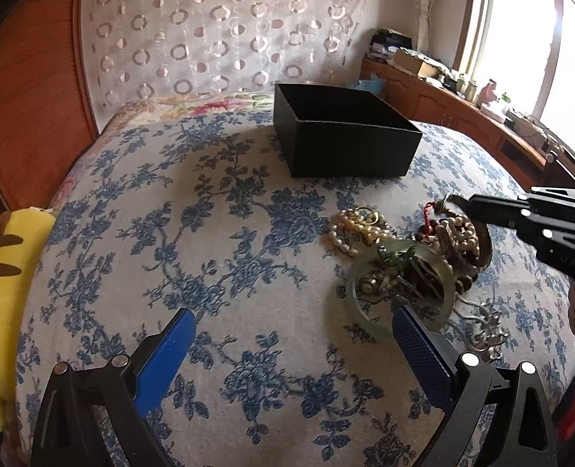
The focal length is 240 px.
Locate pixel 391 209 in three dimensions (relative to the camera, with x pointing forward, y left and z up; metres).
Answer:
(0.202, -0.092, 0.022)

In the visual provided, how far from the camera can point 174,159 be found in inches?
9.23

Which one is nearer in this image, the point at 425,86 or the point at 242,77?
the point at 425,86

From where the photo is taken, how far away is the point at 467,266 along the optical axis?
5.25 inches

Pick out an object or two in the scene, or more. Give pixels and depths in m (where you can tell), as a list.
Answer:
- blue-flowered bedspread [215,248]: 0.162 m
- cluttered wooden cabinet [471,109]: 0.978 m
- wooden headboard [29,90]
- yellow plush toy [1,296]
- pale green jade bangle [402,288]

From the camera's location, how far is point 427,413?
0.306 feet

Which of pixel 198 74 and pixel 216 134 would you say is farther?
pixel 198 74

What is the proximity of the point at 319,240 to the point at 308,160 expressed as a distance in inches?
2.93

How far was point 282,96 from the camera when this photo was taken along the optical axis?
0.722 feet

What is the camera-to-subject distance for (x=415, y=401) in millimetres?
99

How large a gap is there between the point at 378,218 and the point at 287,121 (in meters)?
0.120

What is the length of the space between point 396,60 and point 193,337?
217.5 centimetres

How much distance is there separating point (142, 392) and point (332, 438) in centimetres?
9.3

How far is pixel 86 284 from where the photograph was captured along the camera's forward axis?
0.430ft

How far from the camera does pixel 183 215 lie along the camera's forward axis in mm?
180

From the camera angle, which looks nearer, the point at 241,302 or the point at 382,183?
the point at 241,302

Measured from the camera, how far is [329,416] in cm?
9.7

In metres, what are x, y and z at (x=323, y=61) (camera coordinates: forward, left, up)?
(1.731, -0.305, 1.501)
